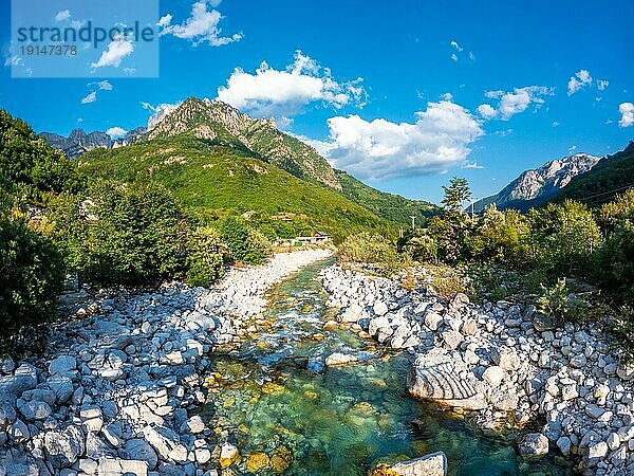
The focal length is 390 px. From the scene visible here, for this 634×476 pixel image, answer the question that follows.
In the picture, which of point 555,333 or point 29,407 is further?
point 555,333

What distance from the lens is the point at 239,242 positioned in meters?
29.6

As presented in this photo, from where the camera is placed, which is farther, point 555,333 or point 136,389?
point 555,333

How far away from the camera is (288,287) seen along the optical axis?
2338 centimetres

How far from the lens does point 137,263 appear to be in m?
15.2

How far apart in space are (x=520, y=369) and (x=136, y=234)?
545 inches

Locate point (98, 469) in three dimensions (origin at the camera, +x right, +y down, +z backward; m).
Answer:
(-3.15, 3.34, -5.62)

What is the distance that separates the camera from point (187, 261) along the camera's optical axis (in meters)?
18.8

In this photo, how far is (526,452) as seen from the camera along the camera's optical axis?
6.86m

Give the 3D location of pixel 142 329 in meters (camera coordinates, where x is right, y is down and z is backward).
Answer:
(-5.20, 2.72, -11.55)

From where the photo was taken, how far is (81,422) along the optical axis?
646 centimetres

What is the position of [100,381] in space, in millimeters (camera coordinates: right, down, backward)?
(-4492, 2976, -8078)

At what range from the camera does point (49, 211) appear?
1783cm

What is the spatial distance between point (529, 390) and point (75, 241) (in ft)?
51.5

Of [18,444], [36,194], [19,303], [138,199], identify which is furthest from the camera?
[36,194]

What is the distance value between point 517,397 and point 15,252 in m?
10.8

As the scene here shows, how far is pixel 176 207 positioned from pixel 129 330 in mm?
9086

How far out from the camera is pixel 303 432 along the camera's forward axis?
25.3 ft

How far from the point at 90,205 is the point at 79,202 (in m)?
0.81

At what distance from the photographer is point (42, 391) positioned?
6.67m

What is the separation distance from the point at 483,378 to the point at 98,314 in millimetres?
11147

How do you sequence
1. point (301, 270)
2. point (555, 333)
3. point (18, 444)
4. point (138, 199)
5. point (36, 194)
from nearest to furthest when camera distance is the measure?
point (18, 444) < point (555, 333) < point (138, 199) < point (36, 194) < point (301, 270)
